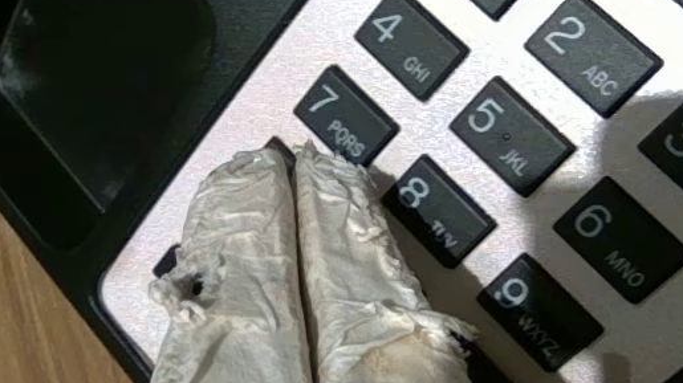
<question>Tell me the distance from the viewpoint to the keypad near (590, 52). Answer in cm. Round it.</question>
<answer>The camera sees the keypad near (590, 52) at a depth of 11 cm.</answer>
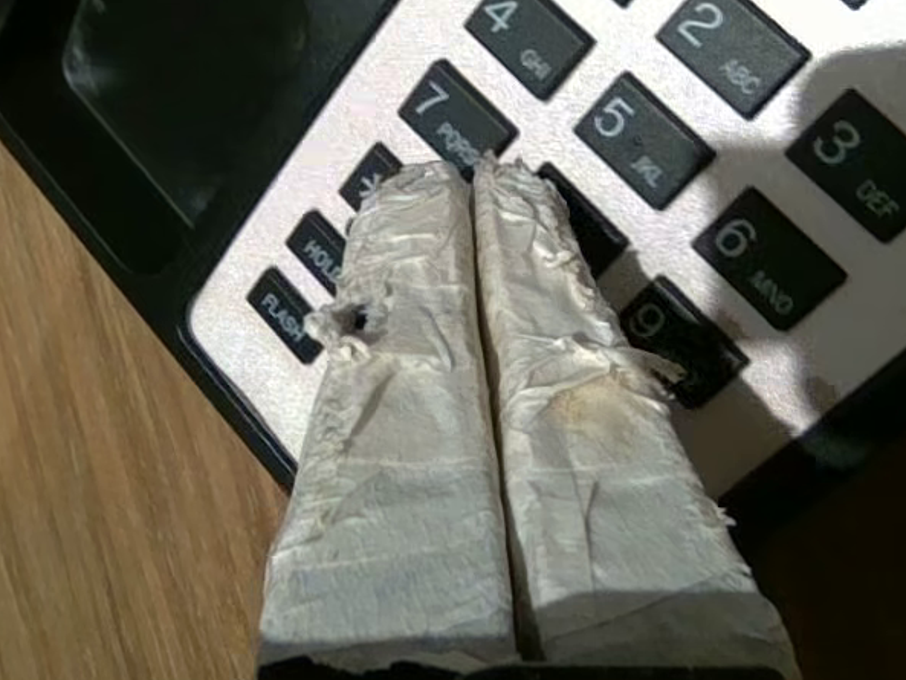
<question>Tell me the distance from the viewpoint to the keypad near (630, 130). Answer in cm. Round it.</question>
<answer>The camera sees the keypad near (630, 130) at a depth of 12 cm.</answer>
